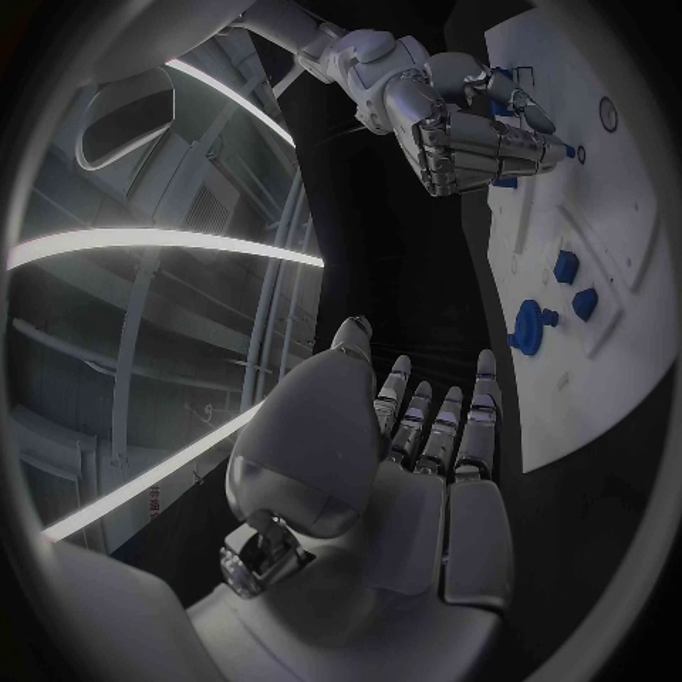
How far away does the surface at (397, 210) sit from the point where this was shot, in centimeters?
120.4

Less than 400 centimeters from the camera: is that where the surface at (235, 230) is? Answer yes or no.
Yes

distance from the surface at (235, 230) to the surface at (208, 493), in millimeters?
2395

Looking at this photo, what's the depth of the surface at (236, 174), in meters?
1.979

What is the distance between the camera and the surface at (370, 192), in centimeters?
121.4

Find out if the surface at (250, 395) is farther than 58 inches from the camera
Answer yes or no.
Yes

